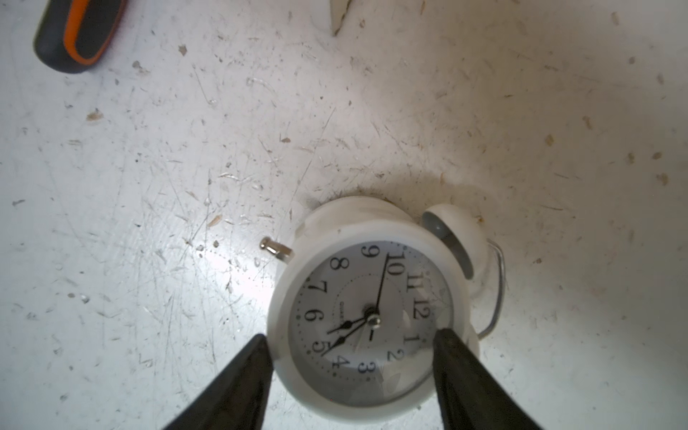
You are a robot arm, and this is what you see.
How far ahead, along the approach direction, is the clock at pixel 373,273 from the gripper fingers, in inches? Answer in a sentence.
The approach depth from the fingertips to the clock at pixel 373,273 is about 0.3 in.

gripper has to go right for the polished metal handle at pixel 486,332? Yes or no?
yes

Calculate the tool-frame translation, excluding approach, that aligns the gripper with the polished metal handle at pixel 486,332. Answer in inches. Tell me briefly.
It's 3.3 in to the right and 1.6 in down.

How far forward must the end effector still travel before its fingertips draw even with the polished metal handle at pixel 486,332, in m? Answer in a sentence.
Along the gripper's pointing direction, the polished metal handle at pixel 486,332 lies ahead of the fingertips by 0.040 m.

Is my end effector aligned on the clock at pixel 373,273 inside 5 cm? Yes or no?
yes

